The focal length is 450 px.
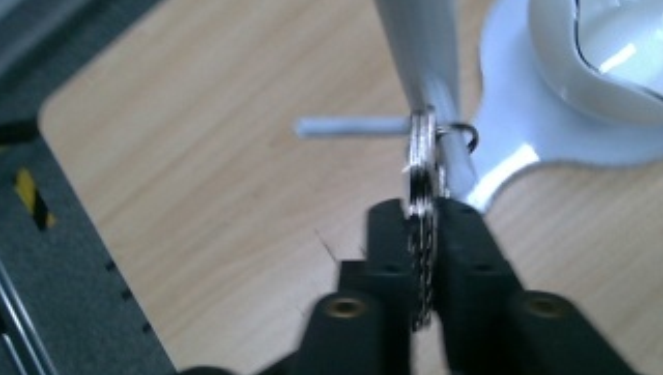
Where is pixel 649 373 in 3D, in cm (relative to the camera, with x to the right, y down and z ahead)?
(19.6, 11.5, 25.3)

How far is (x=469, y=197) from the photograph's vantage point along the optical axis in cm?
29.7

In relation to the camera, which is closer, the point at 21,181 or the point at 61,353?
the point at 61,353

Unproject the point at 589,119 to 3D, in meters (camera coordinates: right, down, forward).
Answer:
(0.172, -0.046, 0.287)

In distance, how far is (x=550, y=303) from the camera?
69 mm

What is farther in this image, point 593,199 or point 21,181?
point 21,181

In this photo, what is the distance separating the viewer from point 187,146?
1.250 ft

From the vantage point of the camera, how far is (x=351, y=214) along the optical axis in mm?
329

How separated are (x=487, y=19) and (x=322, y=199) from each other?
0.180 m

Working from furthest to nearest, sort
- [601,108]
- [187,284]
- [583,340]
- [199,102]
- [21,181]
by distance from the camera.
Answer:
[21,181]
[199,102]
[187,284]
[601,108]
[583,340]

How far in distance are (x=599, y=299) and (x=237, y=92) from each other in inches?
12.20

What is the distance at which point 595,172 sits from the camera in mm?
289

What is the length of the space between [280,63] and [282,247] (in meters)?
0.151

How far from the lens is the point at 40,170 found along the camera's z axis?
47.66 inches

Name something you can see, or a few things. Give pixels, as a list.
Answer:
- metal key ring (421, 158)
- post (411, 25)

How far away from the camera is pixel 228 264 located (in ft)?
1.137

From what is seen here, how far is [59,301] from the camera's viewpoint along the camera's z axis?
1.106 meters

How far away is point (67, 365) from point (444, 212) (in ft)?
4.001
